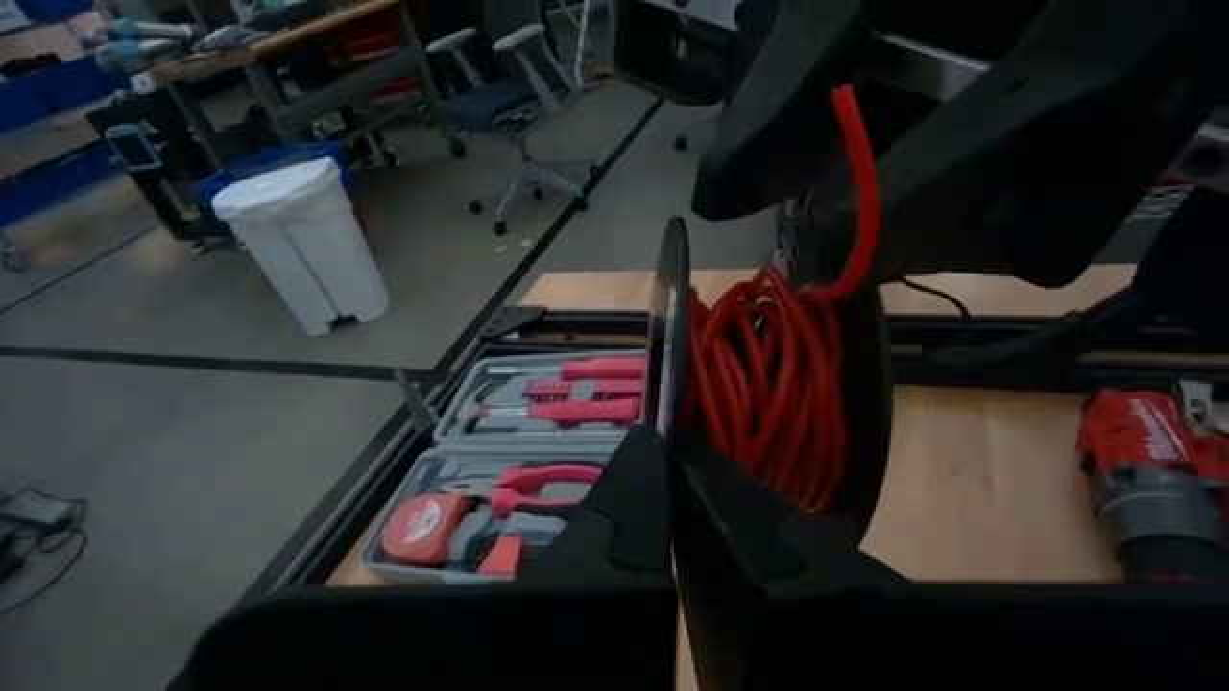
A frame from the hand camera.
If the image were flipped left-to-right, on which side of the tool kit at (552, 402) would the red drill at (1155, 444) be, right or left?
Left
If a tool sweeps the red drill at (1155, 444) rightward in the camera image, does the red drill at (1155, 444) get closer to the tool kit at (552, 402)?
No
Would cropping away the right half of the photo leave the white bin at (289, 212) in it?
Yes
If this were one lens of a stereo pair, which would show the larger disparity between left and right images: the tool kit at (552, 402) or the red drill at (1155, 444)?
The red drill
